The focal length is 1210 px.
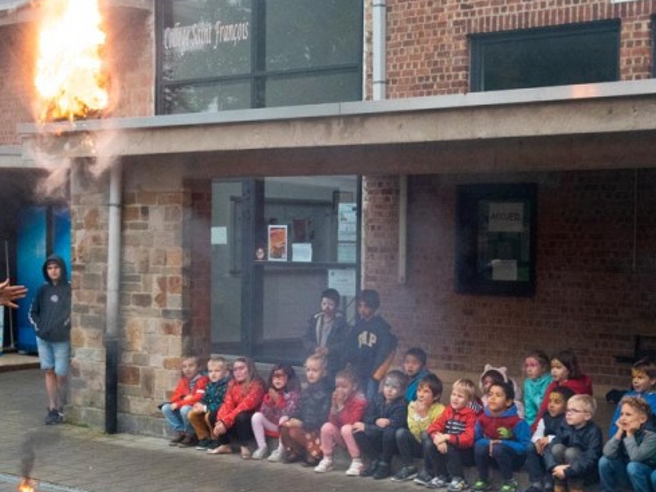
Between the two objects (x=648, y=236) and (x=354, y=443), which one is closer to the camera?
(x=354, y=443)

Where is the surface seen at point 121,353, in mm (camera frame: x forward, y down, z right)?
(12131, 1079, -2077)

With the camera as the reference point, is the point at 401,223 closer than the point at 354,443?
No

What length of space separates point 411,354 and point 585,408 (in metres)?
1.87

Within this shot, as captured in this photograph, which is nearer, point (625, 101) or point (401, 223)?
point (625, 101)

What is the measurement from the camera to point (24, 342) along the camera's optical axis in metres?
18.2

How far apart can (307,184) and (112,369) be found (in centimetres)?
406

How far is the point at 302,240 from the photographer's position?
15.3m

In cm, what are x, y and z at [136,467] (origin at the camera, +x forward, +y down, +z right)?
(1040, 192, -166)

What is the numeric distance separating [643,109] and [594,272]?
14.4 ft

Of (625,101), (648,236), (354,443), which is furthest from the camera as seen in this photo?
(648,236)

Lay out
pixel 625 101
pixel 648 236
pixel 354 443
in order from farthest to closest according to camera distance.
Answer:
pixel 648 236
pixel 354 443
pixel 625 101

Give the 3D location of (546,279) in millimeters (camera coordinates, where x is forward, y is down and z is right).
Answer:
(12641, 351, 2288)

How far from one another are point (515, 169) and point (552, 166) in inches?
12.0

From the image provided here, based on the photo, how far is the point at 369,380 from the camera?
11.4 m

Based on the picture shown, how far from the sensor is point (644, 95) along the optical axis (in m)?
8.10

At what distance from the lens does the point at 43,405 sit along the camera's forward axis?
45.9ft

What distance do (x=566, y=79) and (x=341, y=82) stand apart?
310cm

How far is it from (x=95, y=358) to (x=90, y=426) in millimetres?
711

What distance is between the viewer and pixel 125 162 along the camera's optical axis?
1201 cm

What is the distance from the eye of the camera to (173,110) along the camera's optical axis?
54.3 ft

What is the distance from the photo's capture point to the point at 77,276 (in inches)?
490

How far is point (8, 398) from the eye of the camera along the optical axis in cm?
1451
